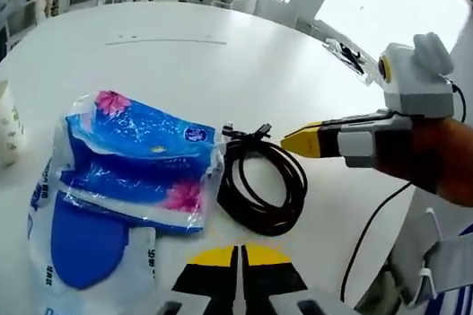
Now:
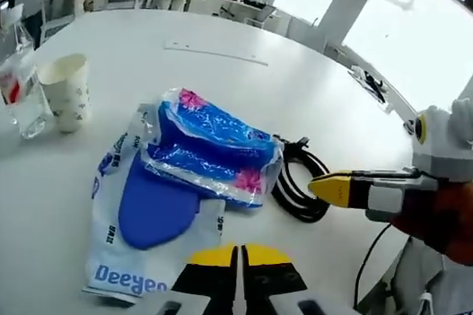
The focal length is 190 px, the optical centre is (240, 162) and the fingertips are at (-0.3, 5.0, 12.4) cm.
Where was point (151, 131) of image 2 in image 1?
[64, 154]
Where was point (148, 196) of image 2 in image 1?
[75, 230]
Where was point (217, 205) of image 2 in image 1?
[146, 234]
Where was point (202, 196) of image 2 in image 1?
[129, 225]
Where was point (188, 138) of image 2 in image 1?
[101, 156]
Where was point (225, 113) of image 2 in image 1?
[156, 111]
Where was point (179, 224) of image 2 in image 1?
[110, 260]
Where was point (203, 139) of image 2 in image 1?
[116, 155]
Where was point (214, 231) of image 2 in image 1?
[146, 268]
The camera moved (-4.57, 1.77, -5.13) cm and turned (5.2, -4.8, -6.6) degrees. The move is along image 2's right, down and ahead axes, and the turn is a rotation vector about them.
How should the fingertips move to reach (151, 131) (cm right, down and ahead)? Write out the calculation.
Same point in image 1: (64, 154)
Lens distortion: too large to triangulate
Estimated depth ≈ 16.1 cm
Right of the camera ≈ -8.3 cm
Down from the camera ≈ -2.9 cm
From the fingertips = (right, down, depth) - fingertips = (-8.3, -2.9, 16.1) - (-0.3, 5.0, 12.4) = (-8.0, -7.9, 3.7) cm
Between the fingers? no
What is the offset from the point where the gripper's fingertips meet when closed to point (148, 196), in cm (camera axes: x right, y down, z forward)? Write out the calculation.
Same point in image 1: (75, 230)
Lens distortion: too large to triangulate
Estimated depth ≈ 15.5 cm
Right of the camera ≈ -8.3 cm
Down from the camera ≈ 3.1 cm
From the fingertips = (right, down, depth) - fingertips = (-8.3, 3.1, 15.5) - (-0.3, 5.0, 12.4) = (-8.0, -1.9, 3.1) cm
Between the fingers? no
